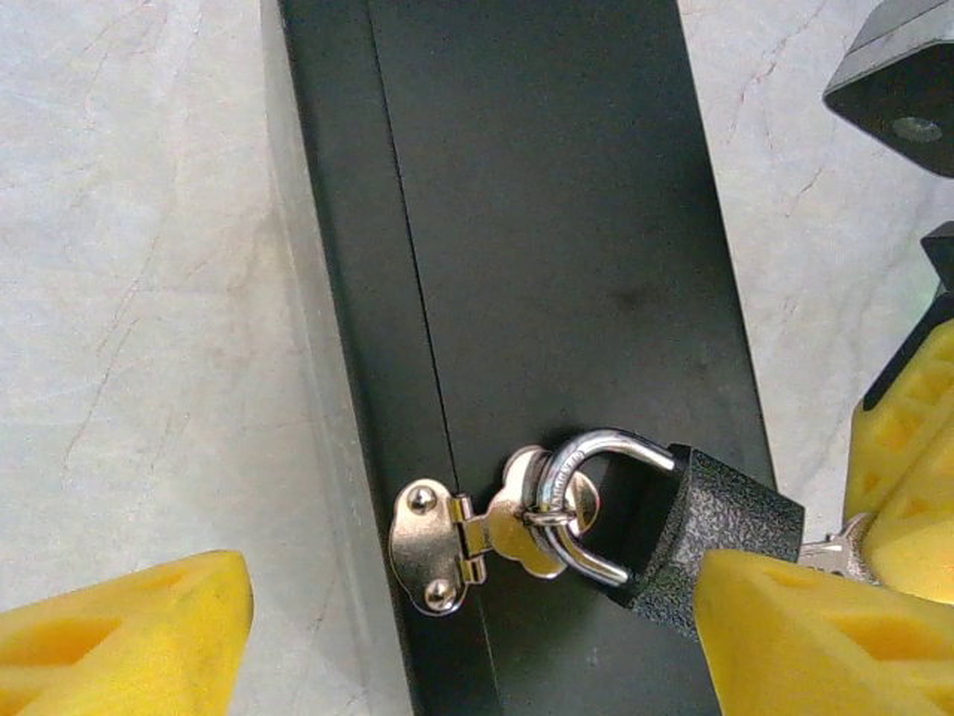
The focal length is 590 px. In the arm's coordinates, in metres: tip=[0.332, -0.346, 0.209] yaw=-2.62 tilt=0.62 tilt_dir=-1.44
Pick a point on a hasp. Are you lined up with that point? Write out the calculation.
Hasp: pixel (433, 545)
Going straight down, the gripper lands at: (458, 567)
Offset right in the image ≈ -0.005 m
Offset up in the image ≈ 0.004 m
Image right, in the arm's axes = (cos(yaw), sin(yaw)) = (cos(-2.62), sin(-2.62)) = (-0.867, -0.498)
Image up, in the arm's axes = (-sin(yaw), cos(yaw)) = (0.498, -0.867)
Move = offset right × image right + offset up × image up = -0.005 × (-0.867, -0.498) + 0.004 × (0.498, -0.867) = (0.006, -0.001) m
New position = tip + move = (0.332, -0.346) + (0.006, -0.001) = (0.338, -0.347) m
Length of the move = √(0.006² + (-0.001)²) = 0.006 m
Lined up (within 0.02 m)? 0.006 < 0.02, so yes
